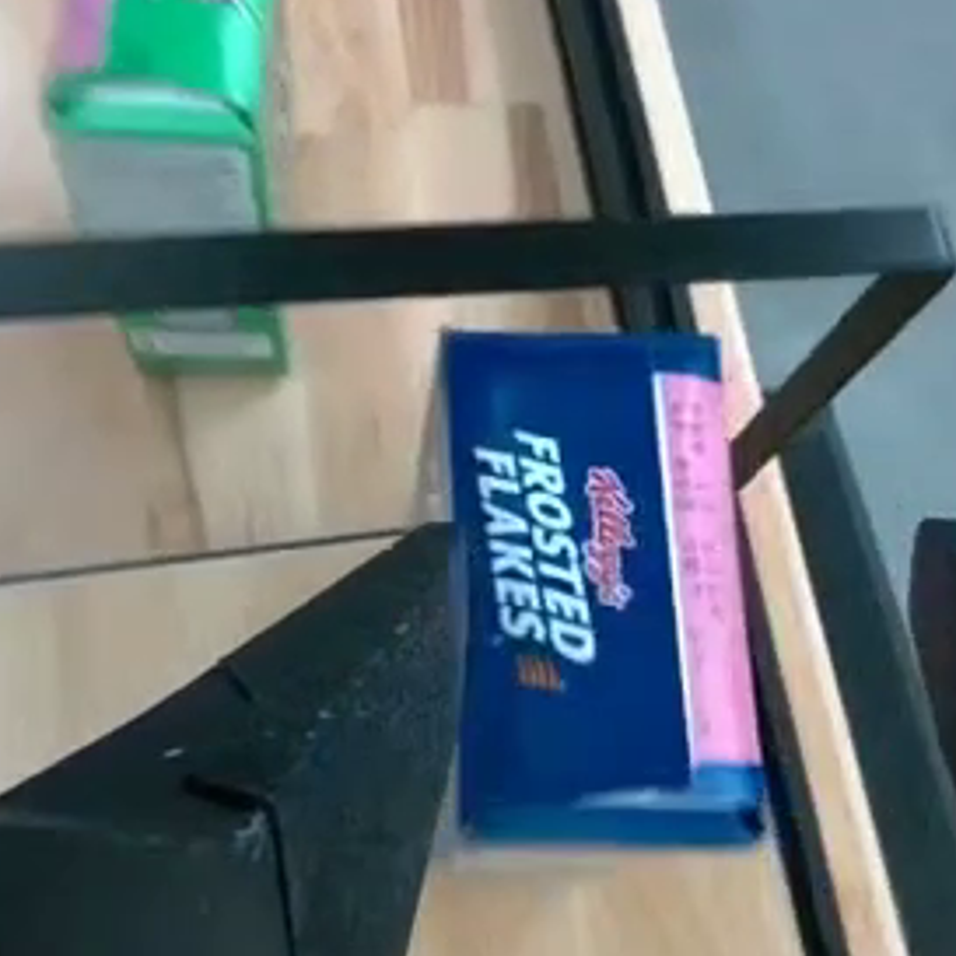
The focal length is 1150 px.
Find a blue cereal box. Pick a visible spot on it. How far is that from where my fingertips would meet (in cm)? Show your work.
Where the fingertips would meet: pixel (714, 587), depth ~ 10.9 cm
Blue cereal box: pixel (586, 590), depth ~ 15.0 cm
Forward = object depth - fingertip depth = 15.0 - 10.9 = 4.1 cm
Right of the fingertips ~ -1.3 cm
Down from the fingertips ~ 0.7 cm
Straight-line distance = sqrt(forward**2 + right**2 + down**2) = sqrt(4.1**2 + (-1.3)**2 + 0.7**2) = 4.4 cm
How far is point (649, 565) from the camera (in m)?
0.152
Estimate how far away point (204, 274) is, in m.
0.146
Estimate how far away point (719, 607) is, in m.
0.154
